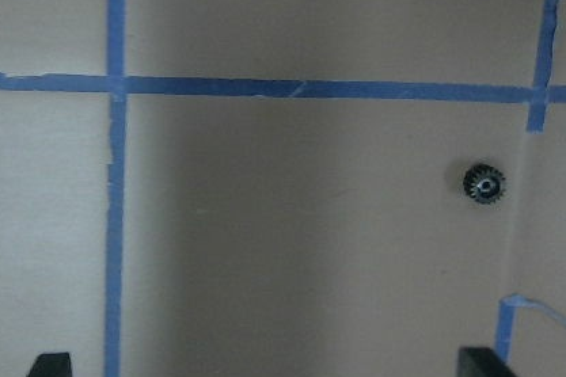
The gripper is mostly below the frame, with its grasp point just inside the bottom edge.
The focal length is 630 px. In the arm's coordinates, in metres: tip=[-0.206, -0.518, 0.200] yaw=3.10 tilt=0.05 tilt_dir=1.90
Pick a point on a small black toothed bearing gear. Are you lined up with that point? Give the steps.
Small black toothed bearing gear: pixel (483, 181)
Where the gripper would land: (228, 178)
Gap right in the picture ~ 0.146 m
Gap up in the picture ~ -0.002 m
Picture right, in the arm's axes = (cos(yaw), sin(yaw)) = (cos(3.10), sin(3.10)) = (-0.999, 0.042)
Picture up, in the arm's axes = (-sin(yaw), cos(yaw)) = (-0.042, -0.999)
Move = gap right * picture right + gap up * picture up = 0.146 * (-0.999, 0.042) + (-0.002) * (-0.042, -0.999) = (-0.146, 0.008) m
Goal = tip + move = (-0.206, -0.518) + (-0.146, 0.008) = (-0.352, -0.510) m
Distance to move = sqrt((-0.146)**2 + 0.008**2) = 0.146 m
Lined up (within 0.02 m)? 0.146 >= 0.02, so no
